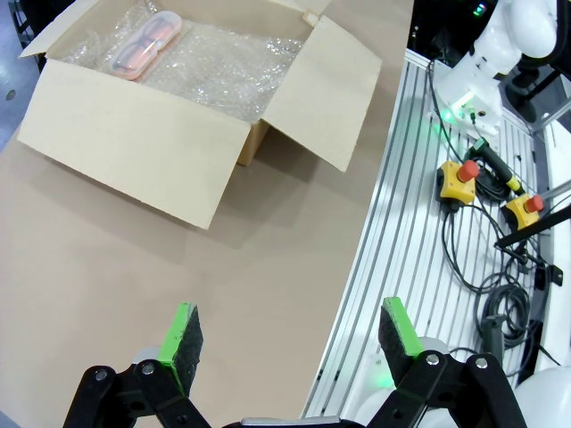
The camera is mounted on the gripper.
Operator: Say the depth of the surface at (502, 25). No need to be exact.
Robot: 508 mm
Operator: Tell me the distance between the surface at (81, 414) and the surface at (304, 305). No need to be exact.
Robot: 343 mm
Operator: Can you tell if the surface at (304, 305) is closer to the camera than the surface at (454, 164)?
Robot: yes
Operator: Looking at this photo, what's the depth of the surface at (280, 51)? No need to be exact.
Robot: 512 mm
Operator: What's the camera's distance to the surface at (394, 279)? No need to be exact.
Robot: 585 mm
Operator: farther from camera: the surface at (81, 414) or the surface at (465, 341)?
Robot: the surface at (465, 341)
